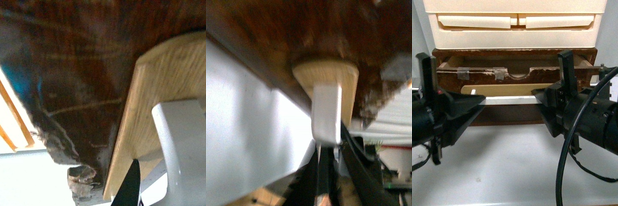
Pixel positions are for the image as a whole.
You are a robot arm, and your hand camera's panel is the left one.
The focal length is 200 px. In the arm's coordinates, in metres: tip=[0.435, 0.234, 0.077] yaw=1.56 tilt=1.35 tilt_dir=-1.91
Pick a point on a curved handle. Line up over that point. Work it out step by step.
Curved handle: at (189, 158)
Spot straight below the gripper: (145, 165)
Error right in the image ≈ 0.044 m
Error up in the image ≈ 0.021 m
Image right, in the arm's axes = (cos(yaw), sin(yaw)) = (cos(1.56), sin(1.56)) = (0.011, 1.000)
Image up, in the arm's axes = (-sin(yaw), cos(yaw)) = (-1.000, 0.011)
Move = error right * image right + error up * image up = 0.044 * (0.011, 1.000) + 0.021 * (-1.000, 0.011) = (-0.021, 0.044) m
Goal = tip + move = (0.435, 0.234) + (-0.021, 0.044) = (0.414, 0.278) m
Length of the move = sqrt((-0.021)^2 + 0.044^2) = 0.049 m
Lined up already (within 0.02 m)? 0.049 >= 0.02, so no
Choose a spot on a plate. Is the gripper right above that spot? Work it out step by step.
Plate: at (179, 74)
Spot straight below the gripper: (145, 165)
Error right in the image ≈ 0.043 m
Error up in the image ≈ 0.044 m
Image right, in the arm's axes = (cos(yaw), sin(yaw)) = (cos(1.56), sin(1.56)) = (0.011, 1.000)
Image up, in the arm's axes = (-sin(yaw), cos(yaw)) = (-1.000, 0.011)
Move = error right * image right + error up * image up = 0.043 * (0.011, 1.000) + 0.044 * (-1.000, 0.011) = (-0.044, 0.043) m
Goal = tip + move = (0.435, 0.234) + (-0.044, 0.043) = (0.391, 0.277) m
Length of the move = sqrt((-0.044)^2 + 0.043^2) = 0.062 m
Lined up (within 0.02 m)? 0.062 >= 0.02, so no
